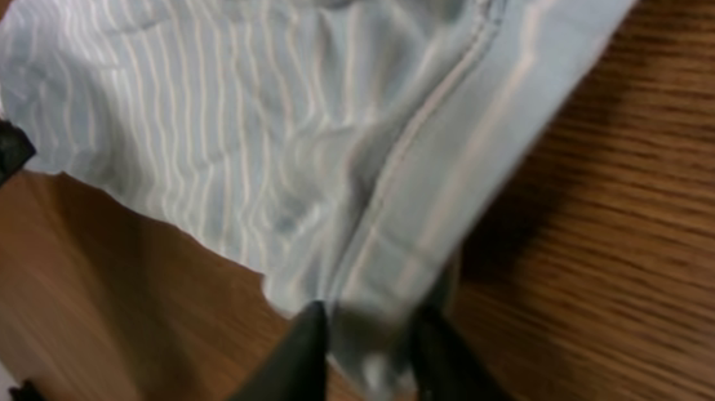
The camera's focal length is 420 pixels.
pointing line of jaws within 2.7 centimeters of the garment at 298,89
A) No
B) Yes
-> A) No
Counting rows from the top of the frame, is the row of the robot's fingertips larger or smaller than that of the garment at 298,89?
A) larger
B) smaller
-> A) larger
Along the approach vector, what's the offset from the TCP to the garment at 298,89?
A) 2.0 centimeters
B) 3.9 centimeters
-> B) 3.9 centimeters
